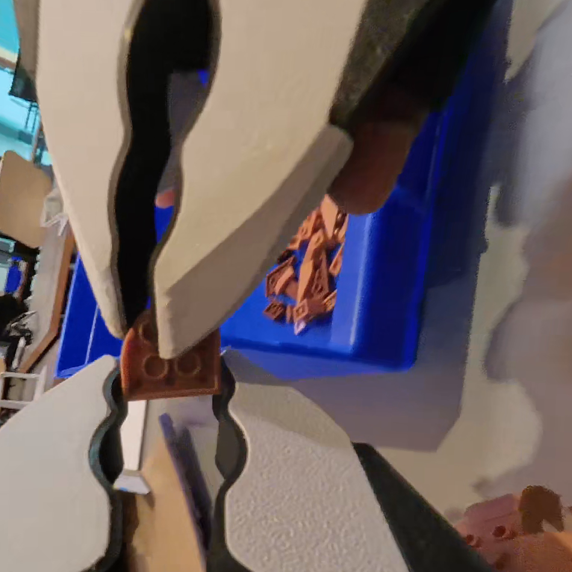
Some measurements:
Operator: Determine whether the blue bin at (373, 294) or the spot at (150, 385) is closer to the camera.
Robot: the spot at (150, 385)
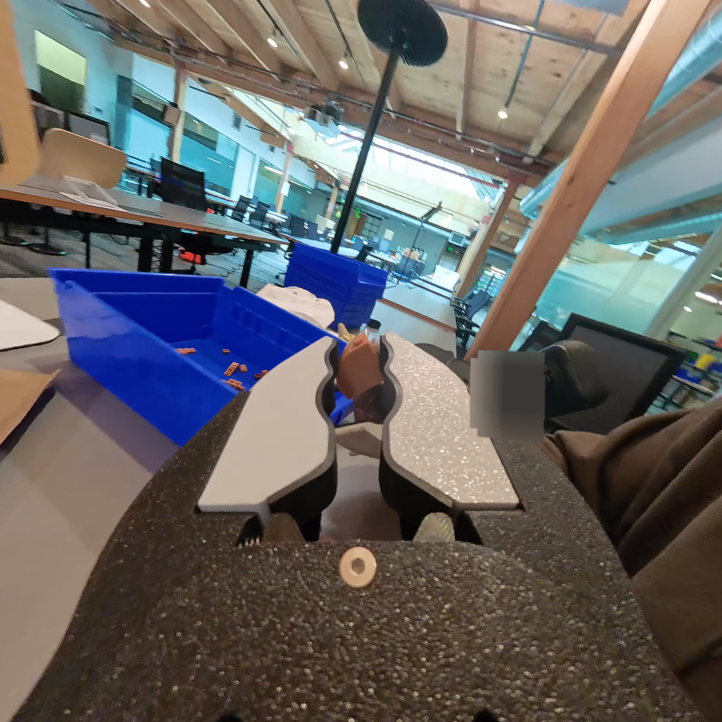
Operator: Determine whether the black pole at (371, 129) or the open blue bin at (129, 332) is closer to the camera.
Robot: the open blue bin
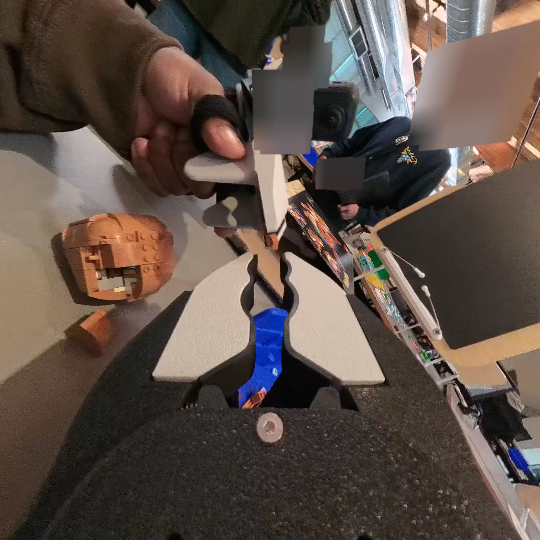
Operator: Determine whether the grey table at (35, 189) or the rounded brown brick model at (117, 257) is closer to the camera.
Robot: the rounded brown brick model
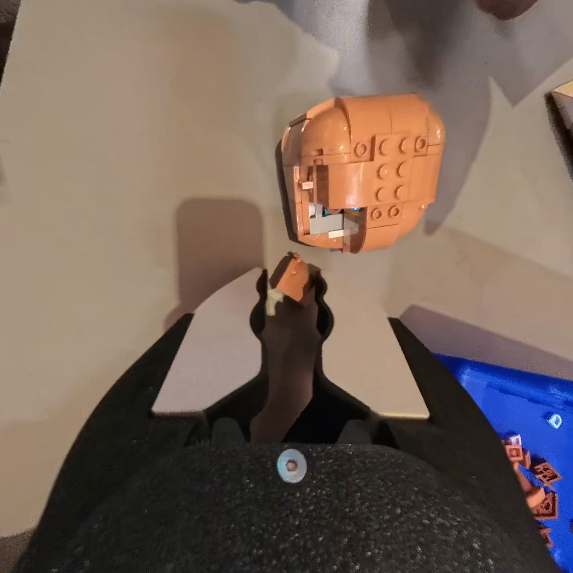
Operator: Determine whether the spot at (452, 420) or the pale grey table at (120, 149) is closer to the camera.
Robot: the spot at (452, 420)
